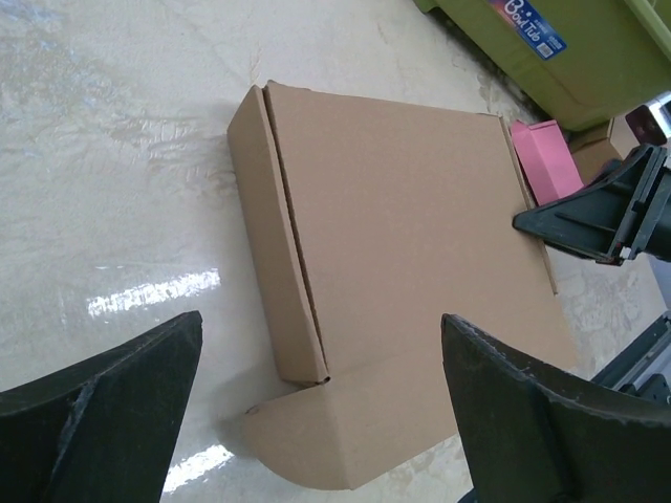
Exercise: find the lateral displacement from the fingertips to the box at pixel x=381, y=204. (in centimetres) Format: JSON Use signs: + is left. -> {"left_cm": -3.6}
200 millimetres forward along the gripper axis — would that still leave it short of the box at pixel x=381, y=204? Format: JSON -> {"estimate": false}
